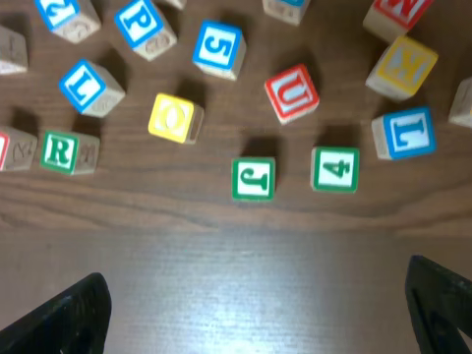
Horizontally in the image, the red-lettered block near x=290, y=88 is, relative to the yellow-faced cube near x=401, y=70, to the left.
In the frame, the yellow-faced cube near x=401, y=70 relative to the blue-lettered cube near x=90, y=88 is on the right.
